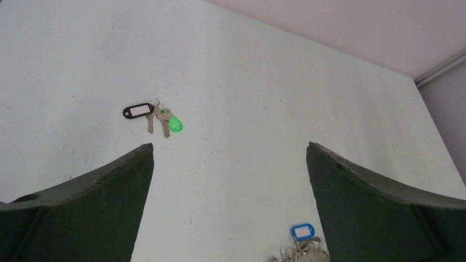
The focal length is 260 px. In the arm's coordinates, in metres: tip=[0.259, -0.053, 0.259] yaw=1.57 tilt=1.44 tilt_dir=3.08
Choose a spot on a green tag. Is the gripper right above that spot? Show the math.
Green tag: pixel (175, 125)
Spot straight below the gripper: (159, 224)
Error right in the image ≈ 0.005 m
Error up in the image ≈ 0.156 m
Image right, in the arm's axes = (cos(yaw), sin(yaw)) = (cos(1.57), sin(1.57)) = (0.001, 1.000)
Image up, in the arm's axes = (-sin(yaw), cos(yaw)) = (-1.000, 0.001)
Move = error right × image right + error up × image up = 0.005 × (0.001, 1.000) + 0.156 × (-1.000, 0.001) = (-0.156, 0.005) m
New position = tip + move = (0.259, -0.053) + (-0.156, 0.005) = (0.103, -0.048) m
Length of the move = √((-0.156)² + 0.005²) = 0.156 m
Lined up (within 0.02 m)? 0.156 ≥ 0.02, so no
